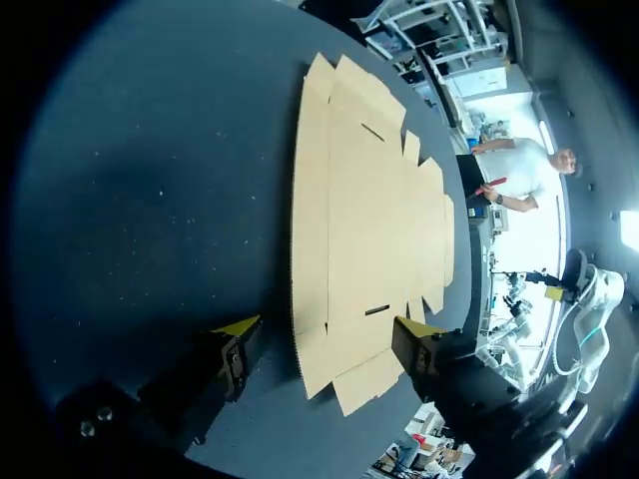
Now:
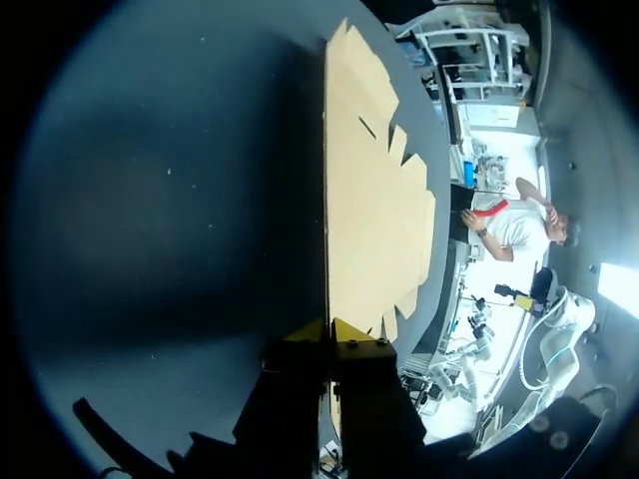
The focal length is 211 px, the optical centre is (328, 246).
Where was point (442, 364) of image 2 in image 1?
[486, 346]
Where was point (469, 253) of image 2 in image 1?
[493, 226]
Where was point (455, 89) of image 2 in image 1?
[439, 65]
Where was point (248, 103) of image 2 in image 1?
[241, 250]
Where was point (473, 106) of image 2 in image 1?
[461, 77]
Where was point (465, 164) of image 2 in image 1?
[469, 141]
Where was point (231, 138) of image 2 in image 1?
[241, 294]
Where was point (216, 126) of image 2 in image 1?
[224, 290]
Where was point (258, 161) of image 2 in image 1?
[272, 300]
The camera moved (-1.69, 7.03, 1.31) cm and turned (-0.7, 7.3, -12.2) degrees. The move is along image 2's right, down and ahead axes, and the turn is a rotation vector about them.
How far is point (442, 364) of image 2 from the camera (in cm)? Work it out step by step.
Match in image 1: (486, 346)
Lens distortion: too large to triangulate
Estimated depth ≈ 155.6 cm
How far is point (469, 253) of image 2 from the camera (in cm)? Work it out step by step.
Match in image 1: (493, 226)
Lens distortion: too large to triangulate
Estimated depth ≈ 355.5 cm
